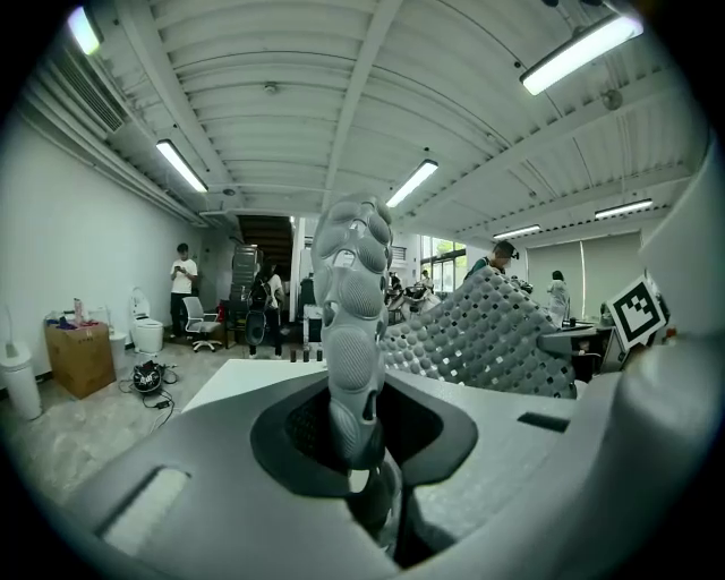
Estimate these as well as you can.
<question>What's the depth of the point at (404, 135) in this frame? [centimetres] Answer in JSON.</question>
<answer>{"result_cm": 149.0}</answer>
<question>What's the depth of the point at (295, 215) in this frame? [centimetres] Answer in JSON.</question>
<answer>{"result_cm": 321.8}</answer>
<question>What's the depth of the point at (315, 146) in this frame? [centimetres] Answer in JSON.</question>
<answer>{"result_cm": 171.0}</answer>
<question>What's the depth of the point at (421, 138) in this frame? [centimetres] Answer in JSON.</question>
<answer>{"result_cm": 150.5}</answer>
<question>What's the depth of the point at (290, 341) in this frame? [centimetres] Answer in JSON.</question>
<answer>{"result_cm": 316.7}</answer>
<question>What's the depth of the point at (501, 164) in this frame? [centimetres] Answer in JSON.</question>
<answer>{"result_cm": 146.3}</answer>
